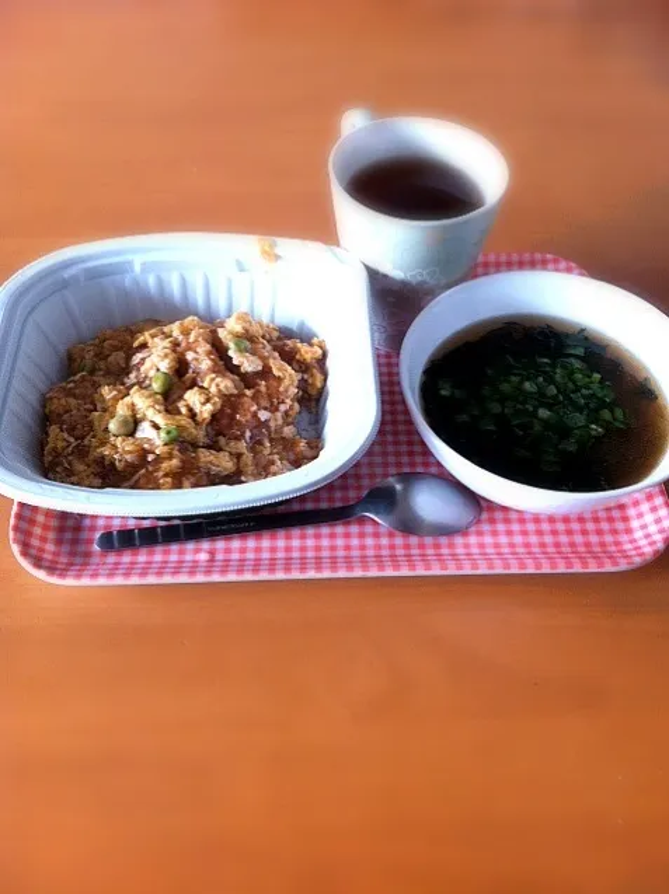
For my lab report, what is the width of the mug with handle?
[A] 81 millimeters
[B] 139 millimeters

A

So how long's the mug with handle?
[A] 164 millimeters
[B] 231 millimeters
[C] 116 millimeters
[D] 327 millimeters

C

What's the distance to the gray plastic spoon from the camera position?
[A] 282 millimeters
[B] 1032 millimeters
[C] 540 millimeters
[D] 1975 millimeters

C

